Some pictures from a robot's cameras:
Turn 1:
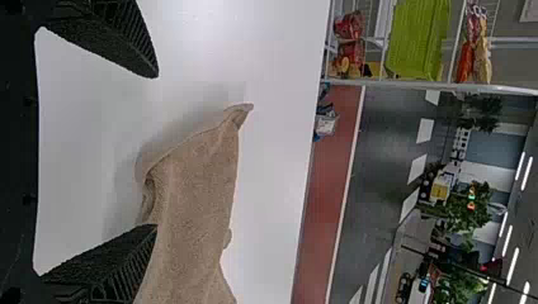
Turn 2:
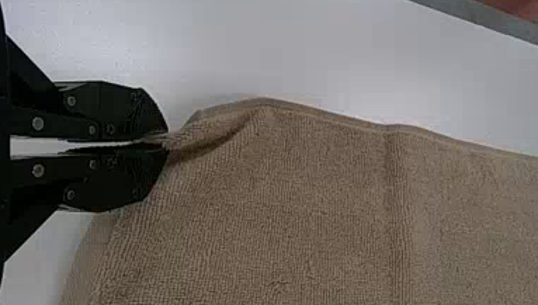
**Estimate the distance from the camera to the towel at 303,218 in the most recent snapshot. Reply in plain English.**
The camera is separated from the towel at 303,218 in the most recent snapshot by 213 mm.

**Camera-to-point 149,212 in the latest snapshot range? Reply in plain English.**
Point 149,212 in the latest snapshot is at a depth of 183 mm.

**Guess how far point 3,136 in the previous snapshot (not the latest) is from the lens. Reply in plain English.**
Point 3,136 in the previous snapshot (not the latest) lies at roughly 92 mm from the camera.

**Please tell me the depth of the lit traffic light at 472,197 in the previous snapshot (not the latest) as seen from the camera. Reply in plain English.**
The camera sees the lit traffic light at 472,197 in the previous snapshot (not the latest) at a depth of 7864 mm.

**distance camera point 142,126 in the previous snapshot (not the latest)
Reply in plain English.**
In camera coordinates, point 142,126 in the previous snapshot (not the latest) has a depth of 271 mm.

